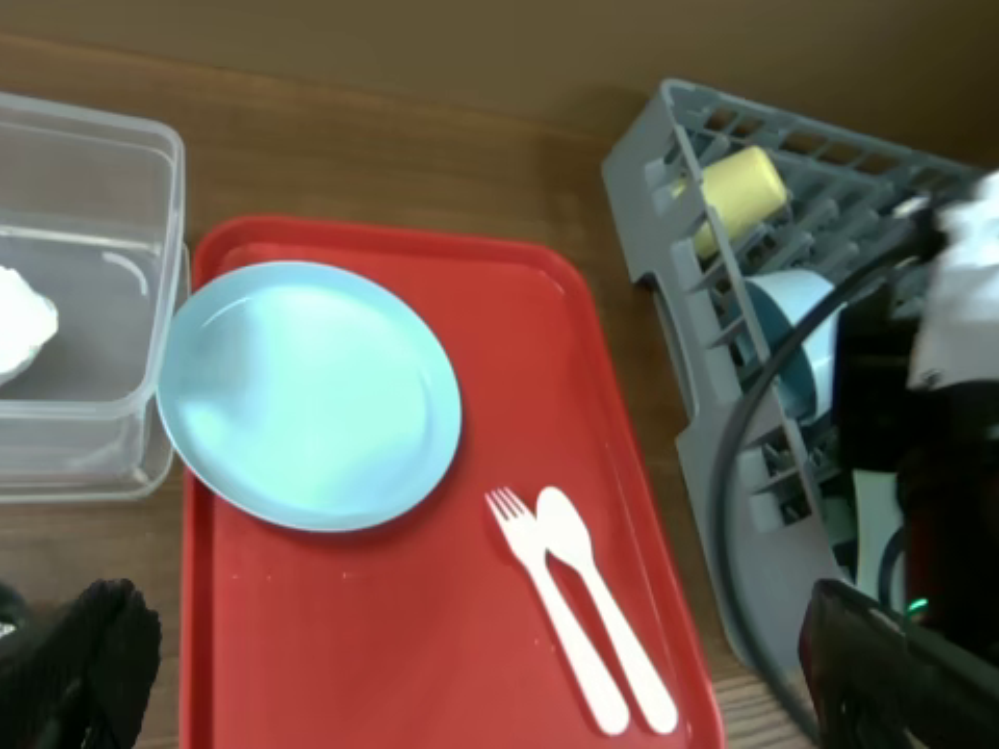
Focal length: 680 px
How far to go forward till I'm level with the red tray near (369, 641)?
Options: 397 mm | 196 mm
196 mm
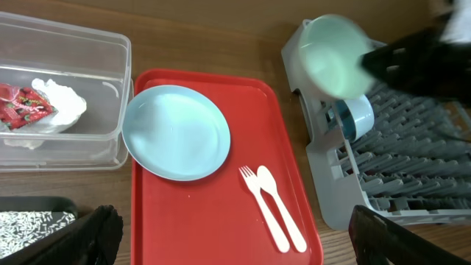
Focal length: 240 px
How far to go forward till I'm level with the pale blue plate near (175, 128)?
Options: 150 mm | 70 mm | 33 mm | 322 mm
322 mm
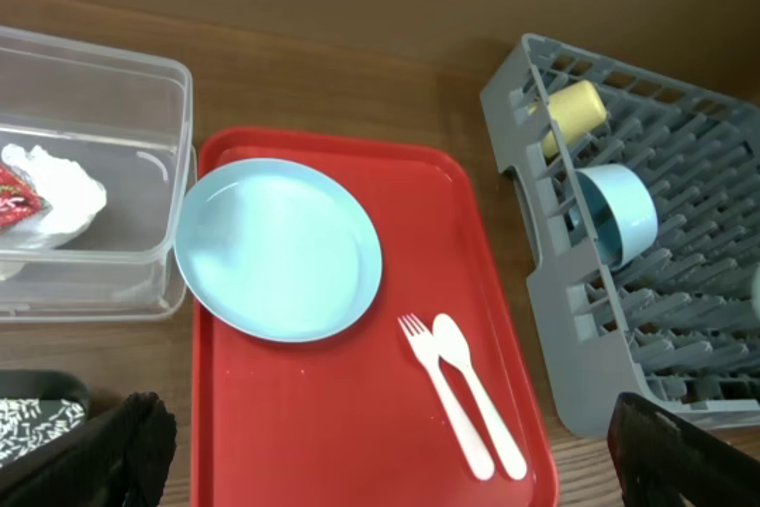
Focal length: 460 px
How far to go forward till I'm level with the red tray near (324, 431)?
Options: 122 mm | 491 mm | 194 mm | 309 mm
194 mm
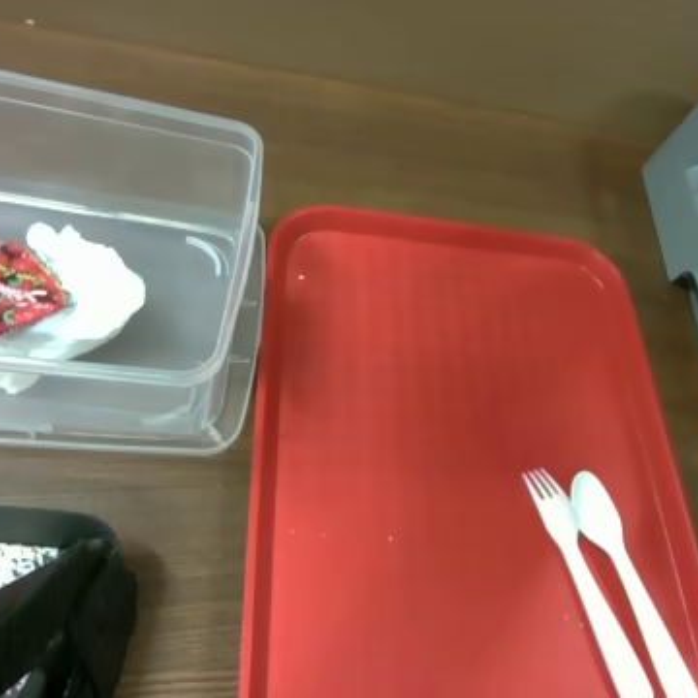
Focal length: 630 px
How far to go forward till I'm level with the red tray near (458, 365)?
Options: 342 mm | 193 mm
342 mm
